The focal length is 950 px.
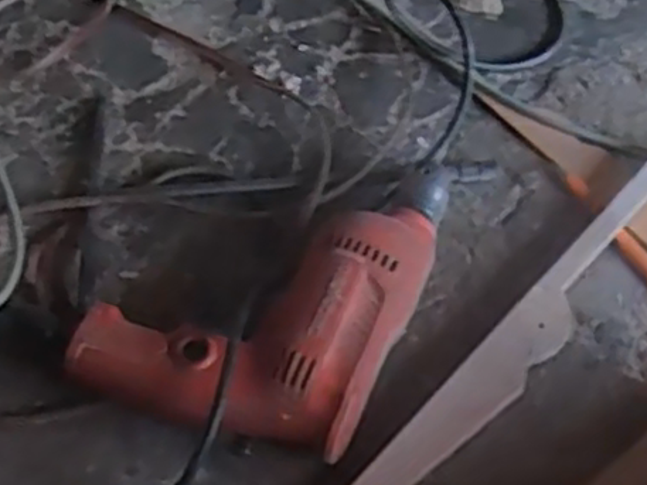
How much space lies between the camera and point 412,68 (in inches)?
29.01

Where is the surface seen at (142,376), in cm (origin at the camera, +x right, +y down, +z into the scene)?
(-10.0, 7.4, 53.6)

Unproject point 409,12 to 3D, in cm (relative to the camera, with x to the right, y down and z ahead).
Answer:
(7.0, -18.8, 76.7)

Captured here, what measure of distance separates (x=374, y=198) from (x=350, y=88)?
120 millimetres

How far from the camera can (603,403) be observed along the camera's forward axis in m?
0.579

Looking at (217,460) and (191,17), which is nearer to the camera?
(217,460)

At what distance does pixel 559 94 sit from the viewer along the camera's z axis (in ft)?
2.378

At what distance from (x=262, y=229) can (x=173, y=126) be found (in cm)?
13.6

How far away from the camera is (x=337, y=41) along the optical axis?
0.755 m

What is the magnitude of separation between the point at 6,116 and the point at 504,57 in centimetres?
38.5

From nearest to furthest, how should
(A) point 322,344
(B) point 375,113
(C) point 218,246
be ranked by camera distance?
(A) point 322,344
(C) point 218,246
(B) point 375,113

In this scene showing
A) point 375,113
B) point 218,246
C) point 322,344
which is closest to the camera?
point 322,344

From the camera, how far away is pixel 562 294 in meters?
0.596

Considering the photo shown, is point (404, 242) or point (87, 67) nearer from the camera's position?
point (404, 242)

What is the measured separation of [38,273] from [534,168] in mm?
346

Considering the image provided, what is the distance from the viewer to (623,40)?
76.1cm

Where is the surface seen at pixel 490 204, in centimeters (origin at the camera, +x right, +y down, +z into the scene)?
(11.7, -2.7, 66.2)

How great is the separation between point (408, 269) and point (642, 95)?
0.276m

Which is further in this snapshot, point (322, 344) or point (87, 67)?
point (87, 67)

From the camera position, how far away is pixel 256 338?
1.785ft

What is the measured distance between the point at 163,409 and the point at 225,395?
1.73 inches

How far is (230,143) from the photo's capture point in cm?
70.1

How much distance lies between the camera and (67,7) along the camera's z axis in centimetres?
77.0
